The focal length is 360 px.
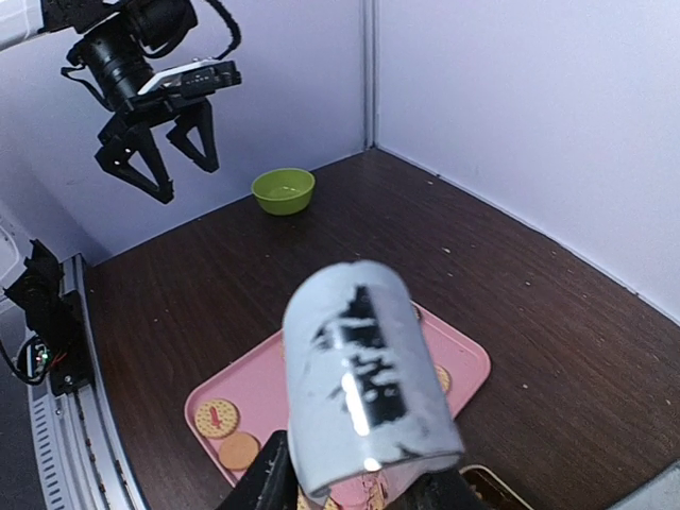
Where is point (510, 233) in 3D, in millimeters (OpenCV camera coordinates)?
(291, -34, 590)

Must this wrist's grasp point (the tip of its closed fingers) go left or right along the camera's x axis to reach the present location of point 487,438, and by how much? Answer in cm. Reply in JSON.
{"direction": "right", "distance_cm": 14.8}

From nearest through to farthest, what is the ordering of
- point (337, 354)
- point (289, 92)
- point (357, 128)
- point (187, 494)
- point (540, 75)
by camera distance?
point (337, 354) < point (187, 494) < point (540, 75) < point (289, 92) < point (357, 128)

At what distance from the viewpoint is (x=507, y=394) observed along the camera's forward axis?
363 mm

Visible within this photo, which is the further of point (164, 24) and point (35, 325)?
point (35, 325)

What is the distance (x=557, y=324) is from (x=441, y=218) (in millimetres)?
278

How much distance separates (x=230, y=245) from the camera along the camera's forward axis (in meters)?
0.580

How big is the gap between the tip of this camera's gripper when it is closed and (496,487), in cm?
24.6

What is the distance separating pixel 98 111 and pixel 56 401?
0.456 meters

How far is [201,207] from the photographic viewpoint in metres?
0.704

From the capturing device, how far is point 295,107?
723mm

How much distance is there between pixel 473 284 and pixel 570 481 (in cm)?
30.3

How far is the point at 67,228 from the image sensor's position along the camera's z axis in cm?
53.4

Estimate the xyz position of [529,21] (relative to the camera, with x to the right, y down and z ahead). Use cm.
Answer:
(29.9, -37.4, 44.8)

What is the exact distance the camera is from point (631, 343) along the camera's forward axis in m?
0.392

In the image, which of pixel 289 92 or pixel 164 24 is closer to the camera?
pixel 164 24

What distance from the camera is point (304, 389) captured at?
6.8cm

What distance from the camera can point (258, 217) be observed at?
2.102ft

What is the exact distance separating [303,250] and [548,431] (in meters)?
0.431

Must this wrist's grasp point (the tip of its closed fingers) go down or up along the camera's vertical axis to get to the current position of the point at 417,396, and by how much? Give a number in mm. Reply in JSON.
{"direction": "up", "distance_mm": 28}

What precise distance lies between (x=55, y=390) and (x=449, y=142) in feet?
2.653

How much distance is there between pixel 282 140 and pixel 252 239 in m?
0.271

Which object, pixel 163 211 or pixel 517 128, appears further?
pixel 163 211

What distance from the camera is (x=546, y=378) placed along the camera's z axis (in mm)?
373

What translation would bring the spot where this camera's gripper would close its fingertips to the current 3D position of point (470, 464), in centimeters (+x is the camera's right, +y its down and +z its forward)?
(12.4, 16.0, 21.3)

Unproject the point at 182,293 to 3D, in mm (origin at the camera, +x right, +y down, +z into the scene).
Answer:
(-242, 61, 496)

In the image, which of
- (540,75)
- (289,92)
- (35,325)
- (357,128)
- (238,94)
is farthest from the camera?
(357,128)
